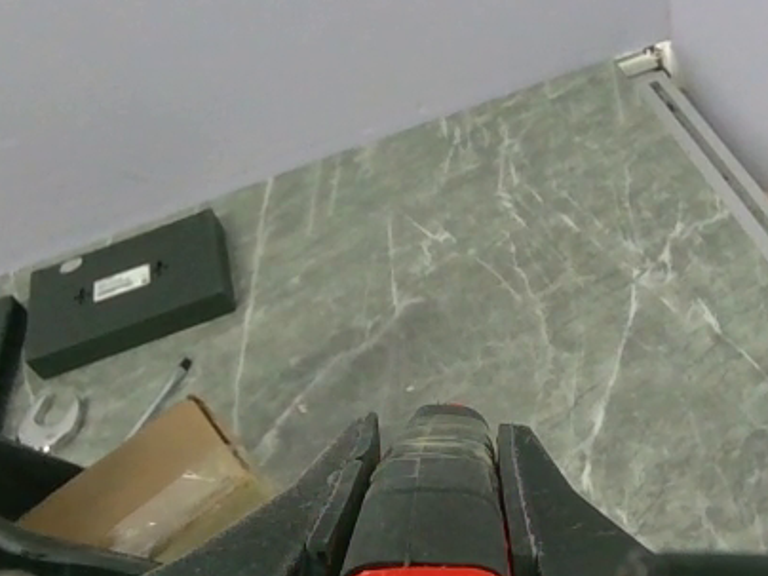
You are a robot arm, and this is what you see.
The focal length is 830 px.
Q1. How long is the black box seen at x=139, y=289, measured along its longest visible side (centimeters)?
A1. 16.1

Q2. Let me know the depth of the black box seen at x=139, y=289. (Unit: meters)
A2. 0.640

